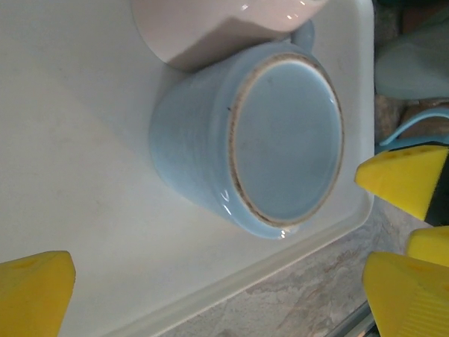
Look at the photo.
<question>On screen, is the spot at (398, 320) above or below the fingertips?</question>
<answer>In the picture, the spot at (398, 320) is below the fingertips.</answer>
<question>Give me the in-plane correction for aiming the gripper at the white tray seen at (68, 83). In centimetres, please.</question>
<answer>Adjust 8.5 centimeters to the left and 3.9 centimeters up.</answer>
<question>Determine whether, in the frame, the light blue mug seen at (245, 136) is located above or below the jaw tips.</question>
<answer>In the frame, the light blue mug seen at (245, 136) is above the jaw tips.</answer>
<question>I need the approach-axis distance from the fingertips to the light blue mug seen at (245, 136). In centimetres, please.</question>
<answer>Approx. 5.7 centimeters.</answer>
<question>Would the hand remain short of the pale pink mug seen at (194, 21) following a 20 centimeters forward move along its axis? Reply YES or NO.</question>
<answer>NO.</answer>
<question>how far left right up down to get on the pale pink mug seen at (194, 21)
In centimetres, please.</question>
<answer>Shift 1.2 centimeters to the left and 7.0 centimeters up.</answer>
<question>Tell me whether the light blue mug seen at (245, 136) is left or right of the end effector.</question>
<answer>It's right for the light blue mug seen at (245, 136).</answer>
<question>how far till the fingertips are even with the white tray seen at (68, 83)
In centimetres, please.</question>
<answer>I'd say 9.8 centimeters.</answer>
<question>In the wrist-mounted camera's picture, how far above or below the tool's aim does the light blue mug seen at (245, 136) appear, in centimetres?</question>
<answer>Estimate: 2.3 centimeters up.</answer>
